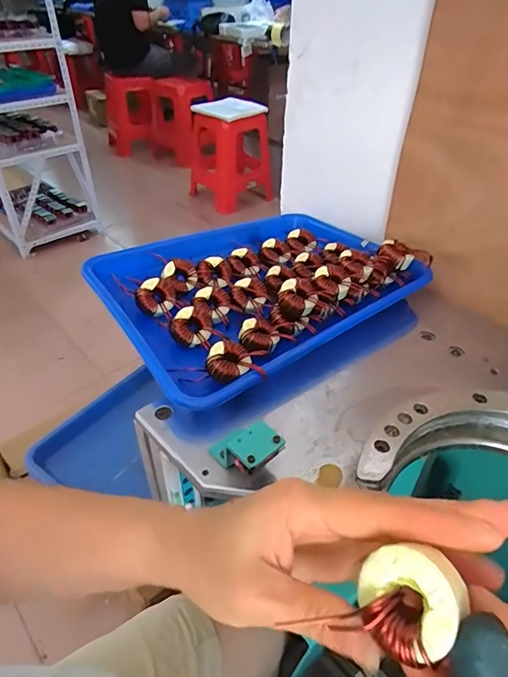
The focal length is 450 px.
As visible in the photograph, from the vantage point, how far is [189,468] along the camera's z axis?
0.355 m

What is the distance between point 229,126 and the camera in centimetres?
271.3

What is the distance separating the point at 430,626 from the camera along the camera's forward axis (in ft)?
0.518

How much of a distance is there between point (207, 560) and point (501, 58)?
1.493 feet

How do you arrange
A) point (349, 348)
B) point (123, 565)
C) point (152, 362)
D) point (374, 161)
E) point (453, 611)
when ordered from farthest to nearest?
point (374, 161), point (349, 348), point (152, 362), point (123, 565), point (453, 611)

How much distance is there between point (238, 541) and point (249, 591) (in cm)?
2.0

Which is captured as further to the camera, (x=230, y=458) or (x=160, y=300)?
(x=160, y=300)

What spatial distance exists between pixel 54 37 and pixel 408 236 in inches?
84.44

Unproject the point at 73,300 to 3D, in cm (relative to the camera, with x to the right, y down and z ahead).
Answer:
(-82.9, -17.5, 207.7)

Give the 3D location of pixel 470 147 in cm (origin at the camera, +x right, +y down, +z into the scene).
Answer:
(21.3, -18.8, 44.5)

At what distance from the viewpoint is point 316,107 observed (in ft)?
2.002

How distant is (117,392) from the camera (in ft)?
2.476

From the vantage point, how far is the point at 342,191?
0.678m

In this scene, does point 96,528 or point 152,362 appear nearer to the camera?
point 96,528

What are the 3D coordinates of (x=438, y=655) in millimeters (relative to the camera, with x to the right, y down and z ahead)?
(64, 109, 156)

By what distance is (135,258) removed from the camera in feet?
1.715

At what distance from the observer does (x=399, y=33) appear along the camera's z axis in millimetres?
540

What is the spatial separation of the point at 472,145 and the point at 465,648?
17.24 inches

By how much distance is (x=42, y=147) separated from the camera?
7.113 ft

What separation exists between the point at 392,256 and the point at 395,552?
0.382 meters

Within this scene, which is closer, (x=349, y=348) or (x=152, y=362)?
(x=152, y=362)

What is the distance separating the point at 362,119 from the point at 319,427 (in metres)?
0.452

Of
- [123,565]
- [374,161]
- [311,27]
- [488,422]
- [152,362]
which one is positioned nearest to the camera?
[123,565]
